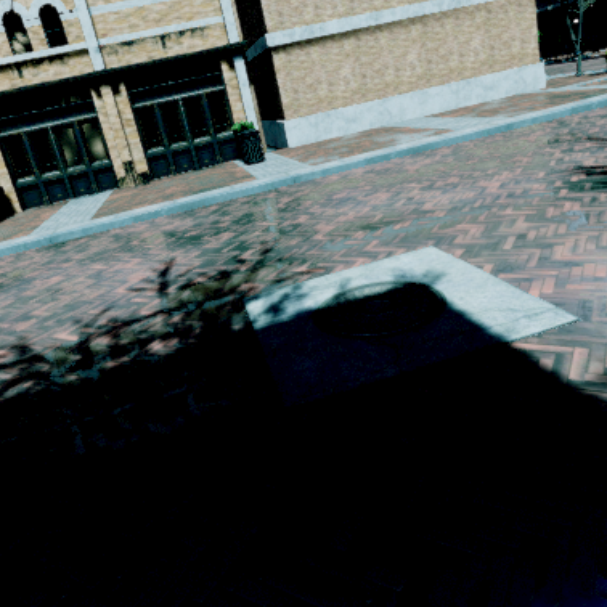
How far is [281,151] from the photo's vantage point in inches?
614

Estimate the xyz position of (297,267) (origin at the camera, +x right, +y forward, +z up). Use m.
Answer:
(-0.07, 5.65, 0.42)

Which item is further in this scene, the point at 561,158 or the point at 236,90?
the point at 236,90

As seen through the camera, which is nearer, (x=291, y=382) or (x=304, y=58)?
(x=291, y=382)

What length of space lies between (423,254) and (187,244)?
379cm

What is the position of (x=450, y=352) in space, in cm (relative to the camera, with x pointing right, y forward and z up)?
(96, 348, -30)

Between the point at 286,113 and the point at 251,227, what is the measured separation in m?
9.32

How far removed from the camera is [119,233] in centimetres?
940

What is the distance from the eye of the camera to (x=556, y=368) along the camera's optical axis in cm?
313

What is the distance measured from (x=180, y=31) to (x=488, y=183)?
11.2 m

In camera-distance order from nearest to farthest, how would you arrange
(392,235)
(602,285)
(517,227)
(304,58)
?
(602,285) < (517,227) < (392,235) < (304,58)

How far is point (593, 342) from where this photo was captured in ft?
10.8

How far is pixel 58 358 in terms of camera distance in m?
4.66

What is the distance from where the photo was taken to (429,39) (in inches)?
630

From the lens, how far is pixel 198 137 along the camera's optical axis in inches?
613

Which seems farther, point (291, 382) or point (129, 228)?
point (129, 228)

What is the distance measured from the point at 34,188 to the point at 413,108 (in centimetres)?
1228

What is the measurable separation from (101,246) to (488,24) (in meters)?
14.8

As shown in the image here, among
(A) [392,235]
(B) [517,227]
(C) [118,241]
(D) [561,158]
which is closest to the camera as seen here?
(B) [517,227]

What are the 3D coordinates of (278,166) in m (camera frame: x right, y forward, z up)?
(-0.63, 12.50, 3.46)

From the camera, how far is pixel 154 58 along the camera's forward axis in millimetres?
14228

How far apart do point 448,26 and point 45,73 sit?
41.3ft

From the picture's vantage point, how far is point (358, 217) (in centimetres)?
706
